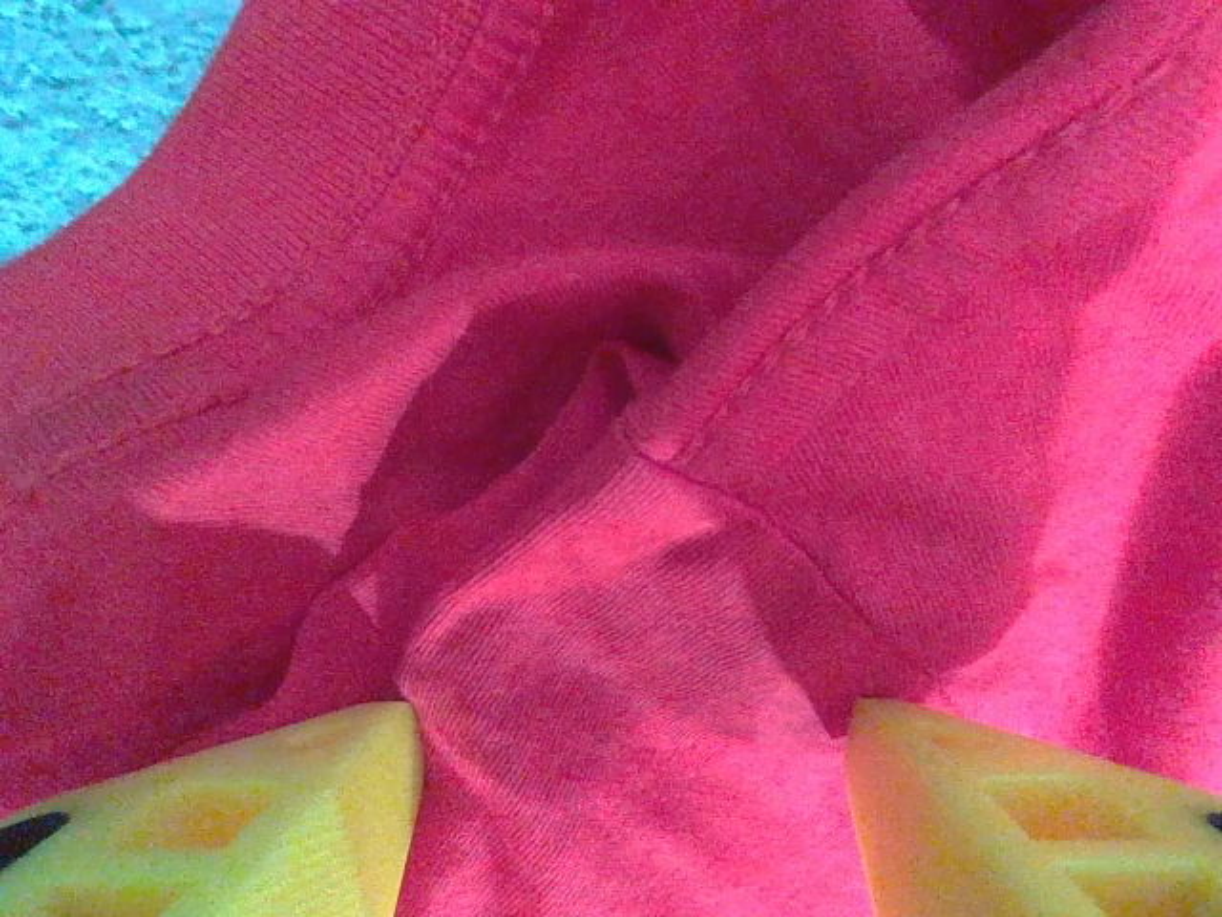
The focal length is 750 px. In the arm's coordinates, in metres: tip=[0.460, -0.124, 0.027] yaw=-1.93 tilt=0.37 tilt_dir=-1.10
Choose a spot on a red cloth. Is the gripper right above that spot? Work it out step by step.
Red cloth: pixel (631, 386)
Where the gripper would land: (630, 741)
Offset right in the image ~ 0.001 m
Offset up in the image ~ 0.044 m
Image right, in the arm's axes = (cos(yaw), sin(yaw)) = (cos(-1.93), sin(-1.93)) = (-0.352, -0.936)
Image up, in the arm's axes = (-sin(yaw), cos(yaw)) = (0.936, -0.352)
Move = offset right * image right + offset up * image up = 0.001 * (-0.352, -0.936) + 0.044 * (0.936, -0.352) = (0.041, -0.016) m
Target = tip + move = (0.460, -0.124) + (0.041, -0.016) = (0.501, -0.140) m
Length of the move = sqrt(0.041**2 + (-0.016)**2) = 0.044 m
Lined up (within 0.02 m)? 0.044 >= 0.02, so no
